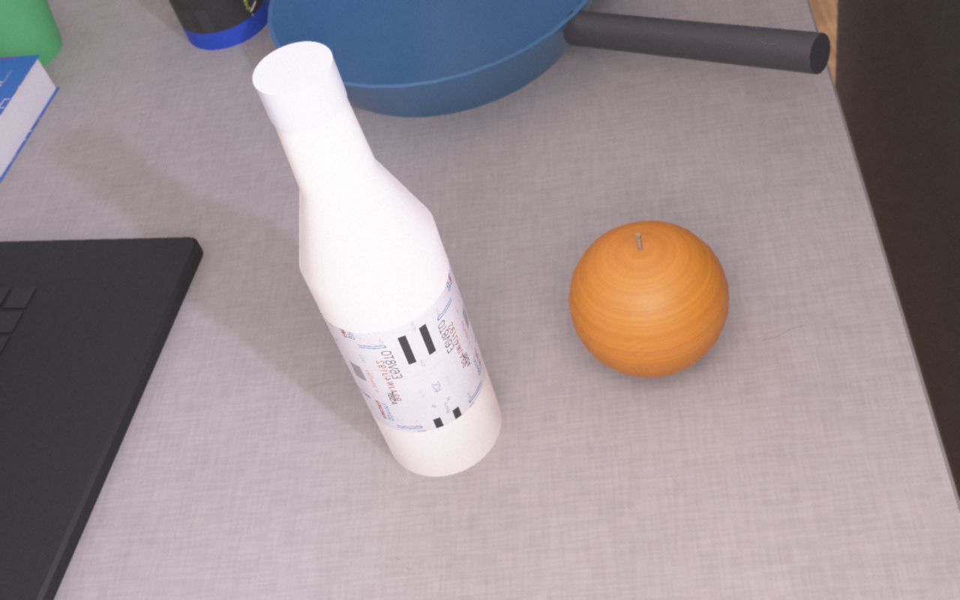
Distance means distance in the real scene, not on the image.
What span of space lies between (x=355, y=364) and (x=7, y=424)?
0.811 feet

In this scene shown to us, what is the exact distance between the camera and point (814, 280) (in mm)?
580

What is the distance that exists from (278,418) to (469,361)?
0.455 ft

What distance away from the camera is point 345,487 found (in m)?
0.560

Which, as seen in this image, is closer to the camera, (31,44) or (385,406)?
(385,406)

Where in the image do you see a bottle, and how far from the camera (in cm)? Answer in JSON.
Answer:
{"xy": [379, 274], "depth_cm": 44.5}

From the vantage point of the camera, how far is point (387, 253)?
0.443 metres

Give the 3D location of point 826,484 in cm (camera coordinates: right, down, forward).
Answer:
(15.7, 8.4, 50.4)

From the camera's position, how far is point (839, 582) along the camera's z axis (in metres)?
0.474

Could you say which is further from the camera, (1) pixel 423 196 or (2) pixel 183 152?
(2) pixel 183 152

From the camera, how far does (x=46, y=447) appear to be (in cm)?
60.4

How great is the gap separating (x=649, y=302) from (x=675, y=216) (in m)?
0.133

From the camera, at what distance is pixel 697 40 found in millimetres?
635

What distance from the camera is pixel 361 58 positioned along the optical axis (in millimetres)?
788

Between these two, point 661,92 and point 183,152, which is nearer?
point 661,92

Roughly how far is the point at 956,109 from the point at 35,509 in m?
0.943

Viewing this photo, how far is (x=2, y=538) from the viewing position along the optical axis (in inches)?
22.43

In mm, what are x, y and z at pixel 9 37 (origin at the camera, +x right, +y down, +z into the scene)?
(-357, -199, 846)
